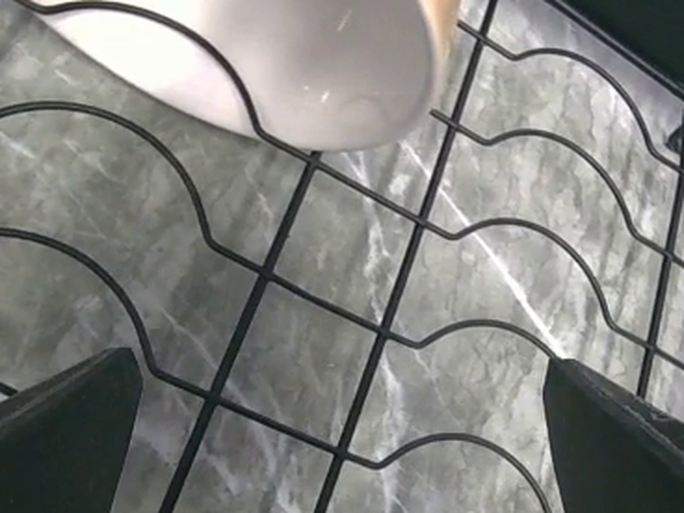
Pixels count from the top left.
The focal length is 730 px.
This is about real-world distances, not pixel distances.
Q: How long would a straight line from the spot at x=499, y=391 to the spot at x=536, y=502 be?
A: 1.5 inches.
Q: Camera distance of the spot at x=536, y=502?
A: 9.1 inches.
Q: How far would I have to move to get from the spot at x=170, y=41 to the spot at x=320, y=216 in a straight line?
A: 2.6 inches.
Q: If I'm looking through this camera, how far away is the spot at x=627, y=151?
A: 11.3 inches.
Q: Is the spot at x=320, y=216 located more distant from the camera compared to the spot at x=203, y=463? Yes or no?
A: Yes.
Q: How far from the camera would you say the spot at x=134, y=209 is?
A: 8.2 inches.
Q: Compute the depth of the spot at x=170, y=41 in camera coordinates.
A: 8.3 inches.
